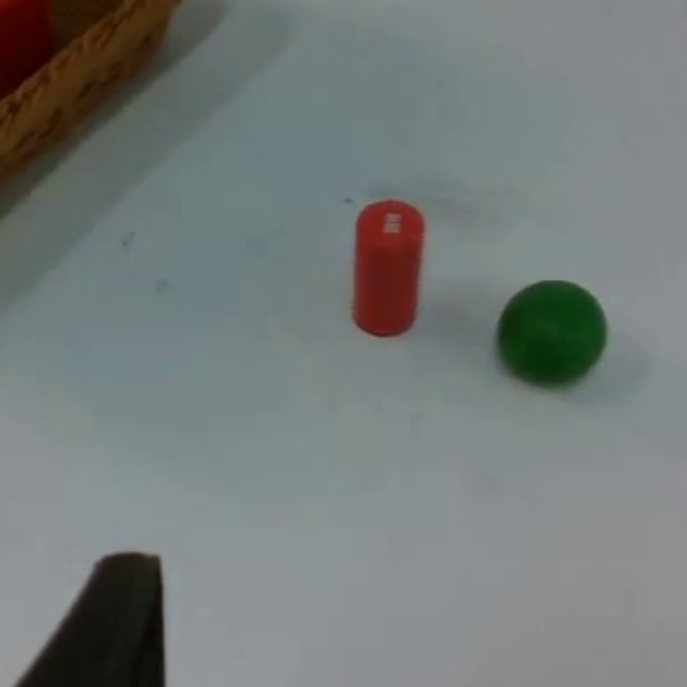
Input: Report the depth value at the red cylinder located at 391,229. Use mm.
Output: Maybe 462 mm.
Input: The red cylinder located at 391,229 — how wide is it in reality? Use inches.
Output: Probably around 1.1 in.
